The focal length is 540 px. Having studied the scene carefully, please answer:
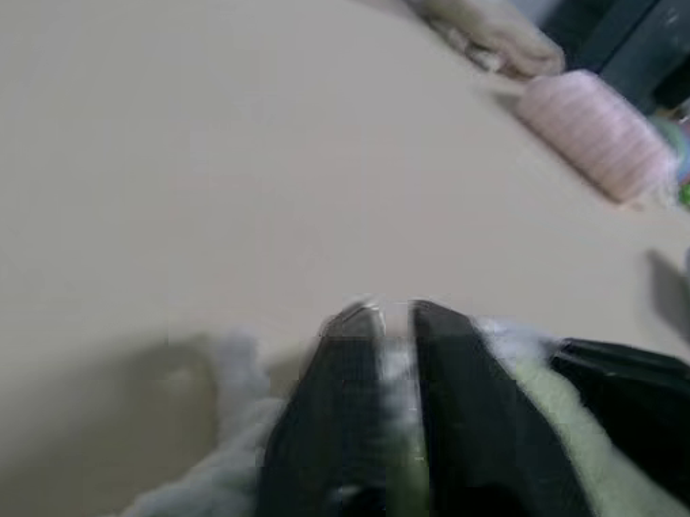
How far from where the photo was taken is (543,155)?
42.9cm

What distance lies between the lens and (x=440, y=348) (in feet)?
0.268

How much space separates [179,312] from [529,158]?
0.337 meters

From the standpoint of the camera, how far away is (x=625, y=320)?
10.46 inches

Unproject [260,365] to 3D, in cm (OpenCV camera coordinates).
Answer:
(-1.9, 2.4, 12.0)

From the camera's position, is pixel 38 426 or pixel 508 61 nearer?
pixel 38 426

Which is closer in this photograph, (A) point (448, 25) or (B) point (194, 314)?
(B) point (194, 314)

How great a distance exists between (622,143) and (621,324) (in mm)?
232

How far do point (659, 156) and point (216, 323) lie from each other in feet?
1.412

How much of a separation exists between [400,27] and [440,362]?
47.0 centimetres

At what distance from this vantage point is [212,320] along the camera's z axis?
0.123 metres

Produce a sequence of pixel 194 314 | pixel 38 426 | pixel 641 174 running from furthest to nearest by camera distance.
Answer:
pixel 641 174, pixel 194 314, pixel 38 426

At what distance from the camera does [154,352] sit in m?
0.110

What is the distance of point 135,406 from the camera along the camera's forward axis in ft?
0.326

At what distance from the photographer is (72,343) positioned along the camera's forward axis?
102 millimetres

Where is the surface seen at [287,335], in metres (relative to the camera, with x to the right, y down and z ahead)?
(-0.014, 0.019, 0.131)

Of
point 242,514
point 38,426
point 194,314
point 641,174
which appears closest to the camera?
point 242,514

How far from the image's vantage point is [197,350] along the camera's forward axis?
115 millimetres

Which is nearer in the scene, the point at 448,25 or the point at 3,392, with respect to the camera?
the point at 3,392

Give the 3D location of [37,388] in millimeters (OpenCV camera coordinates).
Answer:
(-54, 23, 92)

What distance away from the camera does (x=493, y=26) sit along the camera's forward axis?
1.746ft

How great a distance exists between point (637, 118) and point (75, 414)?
49.2cm

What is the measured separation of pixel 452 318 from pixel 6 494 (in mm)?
77
